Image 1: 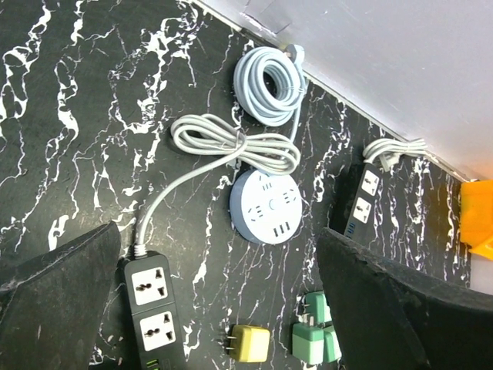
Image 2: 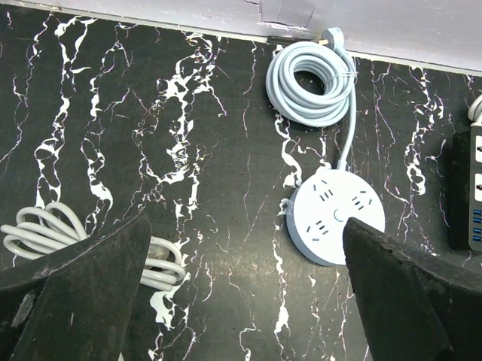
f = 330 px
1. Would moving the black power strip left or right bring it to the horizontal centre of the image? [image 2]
left
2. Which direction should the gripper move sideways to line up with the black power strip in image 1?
left
